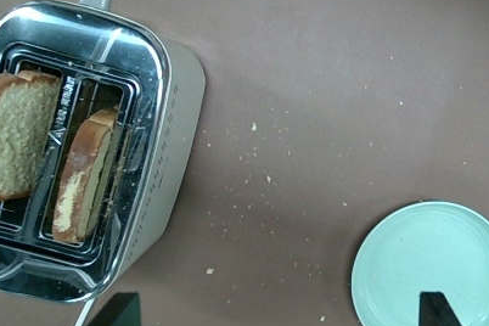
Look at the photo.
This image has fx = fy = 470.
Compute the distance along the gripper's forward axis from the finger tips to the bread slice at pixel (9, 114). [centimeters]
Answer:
Something like 20 centimeters.
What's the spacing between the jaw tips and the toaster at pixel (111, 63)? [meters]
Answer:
Roughly 0.29 meters.
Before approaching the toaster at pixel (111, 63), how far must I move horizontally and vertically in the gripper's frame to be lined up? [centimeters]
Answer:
It's 15 centimeters left and 9 centimeters up in the gripper's frame.
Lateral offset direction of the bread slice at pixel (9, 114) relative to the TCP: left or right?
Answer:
The bread slice at pixel (9, 114)? left.
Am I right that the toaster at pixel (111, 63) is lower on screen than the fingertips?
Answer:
No.
